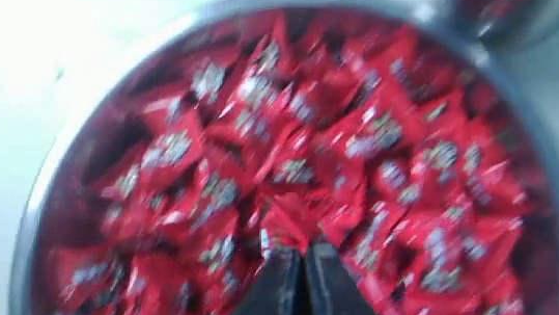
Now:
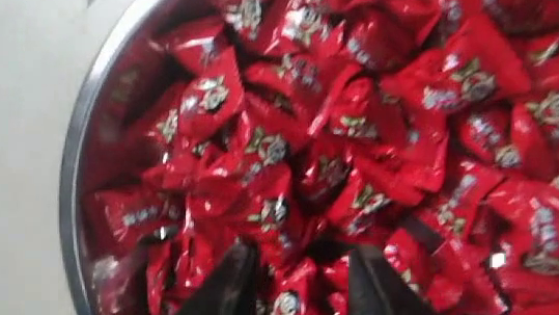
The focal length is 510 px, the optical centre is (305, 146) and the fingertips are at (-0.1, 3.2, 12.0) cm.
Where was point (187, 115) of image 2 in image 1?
[148, 168]
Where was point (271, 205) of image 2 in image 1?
[219, 245]
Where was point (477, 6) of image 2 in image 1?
[388, 73]
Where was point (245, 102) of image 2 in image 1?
[205, 150]
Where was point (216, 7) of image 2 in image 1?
[184, 74]
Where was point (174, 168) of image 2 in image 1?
[131, 219]
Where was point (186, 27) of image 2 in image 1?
[155, 91]
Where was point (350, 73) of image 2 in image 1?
[291, 128]
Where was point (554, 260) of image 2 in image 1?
[443, 273]
